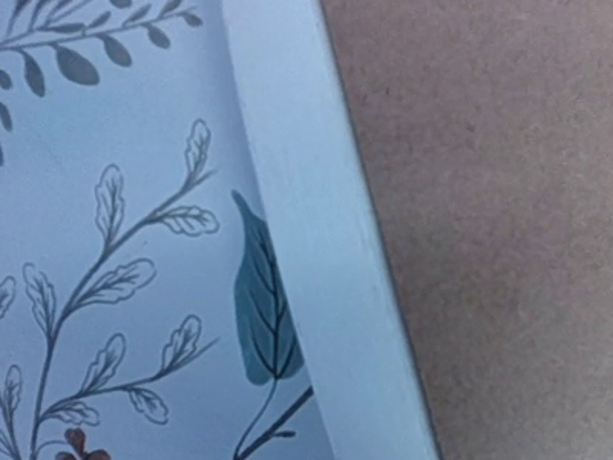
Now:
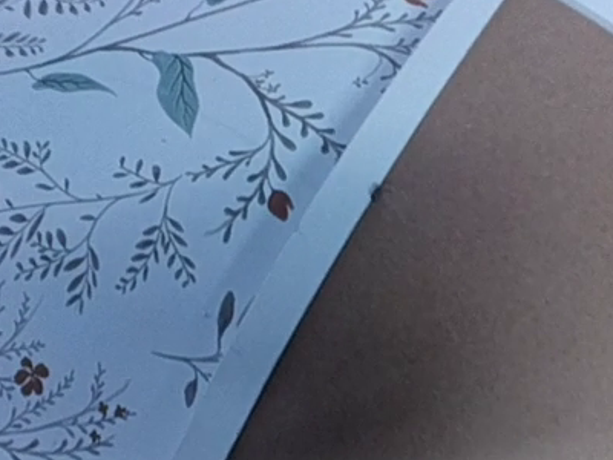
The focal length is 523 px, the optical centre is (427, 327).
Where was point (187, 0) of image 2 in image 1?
out of view
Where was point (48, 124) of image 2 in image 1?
out of view
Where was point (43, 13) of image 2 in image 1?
out of view
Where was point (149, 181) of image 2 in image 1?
out of view
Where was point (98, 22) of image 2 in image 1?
out of view
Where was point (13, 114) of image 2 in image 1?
out of view
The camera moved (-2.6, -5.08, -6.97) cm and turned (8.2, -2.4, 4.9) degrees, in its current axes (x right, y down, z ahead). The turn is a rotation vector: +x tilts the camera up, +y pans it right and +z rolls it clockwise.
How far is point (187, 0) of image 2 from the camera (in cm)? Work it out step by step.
In image 1: out of view, so can't triangulate
Depth by eye: about 16.1 cm
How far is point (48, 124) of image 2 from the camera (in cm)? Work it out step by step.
In image 1: out of view, so can't triangulate
Depth by eye: about 15.1 cm
